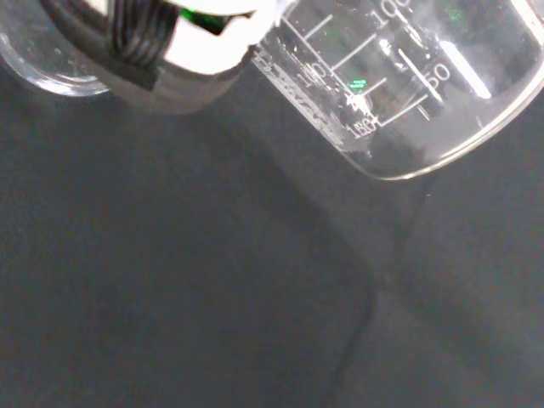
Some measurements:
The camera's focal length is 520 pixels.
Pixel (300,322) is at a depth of 299mm.
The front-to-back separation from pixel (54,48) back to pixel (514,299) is 209mm.
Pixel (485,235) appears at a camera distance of 409mm.
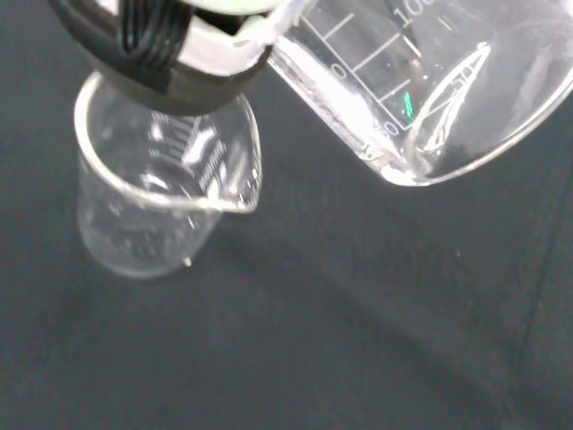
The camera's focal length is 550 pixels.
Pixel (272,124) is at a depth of 343mm.
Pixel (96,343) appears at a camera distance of 260mm.
